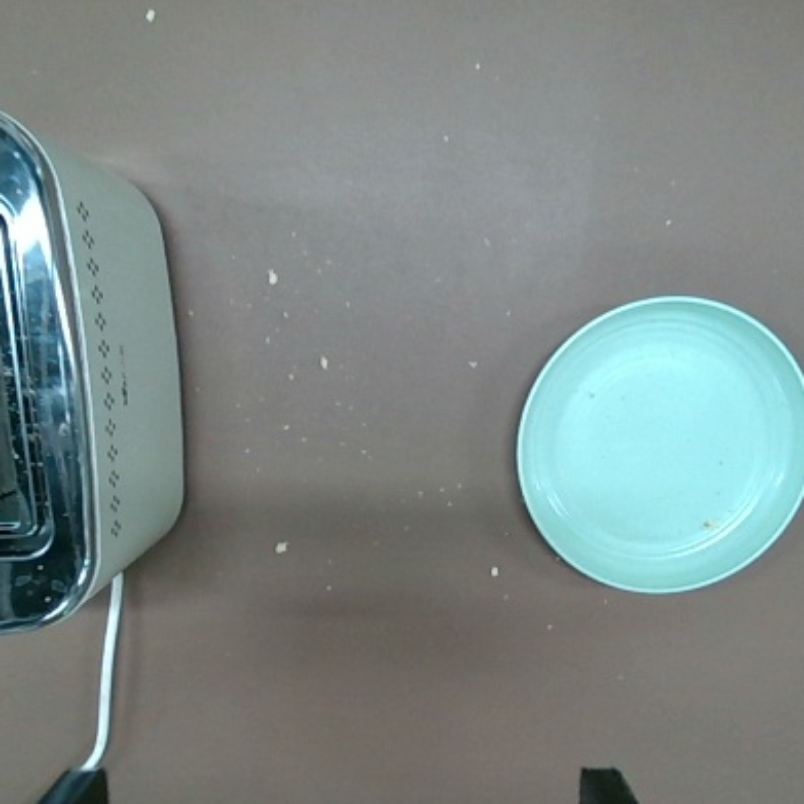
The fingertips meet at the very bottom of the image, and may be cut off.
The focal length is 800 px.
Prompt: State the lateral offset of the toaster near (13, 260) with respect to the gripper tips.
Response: left 16.0 centimetres

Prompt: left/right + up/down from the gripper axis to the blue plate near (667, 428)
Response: right 19.1 centimetres / up 6.6 centimetres

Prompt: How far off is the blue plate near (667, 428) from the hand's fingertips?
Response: 43.0 centimetres

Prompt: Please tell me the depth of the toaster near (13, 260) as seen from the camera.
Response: 35.0 centimetres

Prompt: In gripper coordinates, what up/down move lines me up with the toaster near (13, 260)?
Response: up 14.4 centimetres

